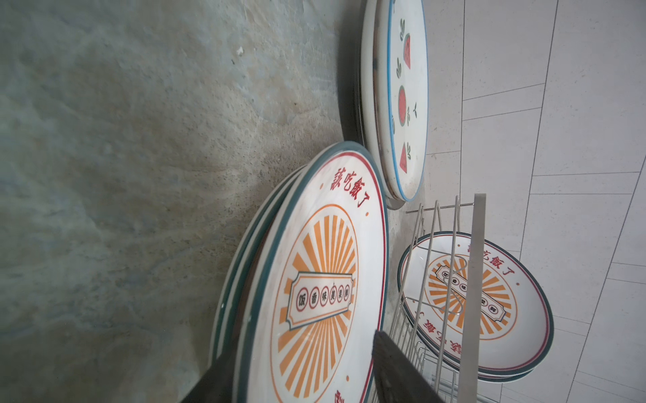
- camera range to pixel (484, 276): 12.8 in
- farther from camera (pixel (156, 330) vs pixel (486, 317)): Pixel (486, 317)
- camera range to pixel (95, 261): 3.1 in
